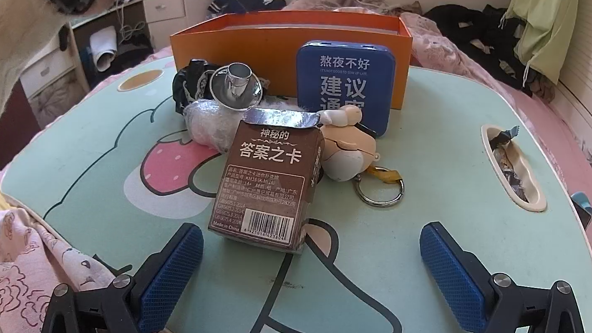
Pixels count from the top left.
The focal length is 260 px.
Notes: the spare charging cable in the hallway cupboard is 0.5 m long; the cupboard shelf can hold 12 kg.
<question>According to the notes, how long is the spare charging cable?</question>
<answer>0.5 m</answer>
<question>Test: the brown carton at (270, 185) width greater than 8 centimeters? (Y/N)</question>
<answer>N</answer>
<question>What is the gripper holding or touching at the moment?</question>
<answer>Nothing</answer>
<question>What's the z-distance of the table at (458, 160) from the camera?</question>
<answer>16.5 centimeters</answer>
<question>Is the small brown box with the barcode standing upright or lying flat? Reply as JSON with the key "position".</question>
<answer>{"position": "upright"}</answer>
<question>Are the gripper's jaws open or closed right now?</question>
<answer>The gripper is open, with a wide gap between its two jaws.</answer>
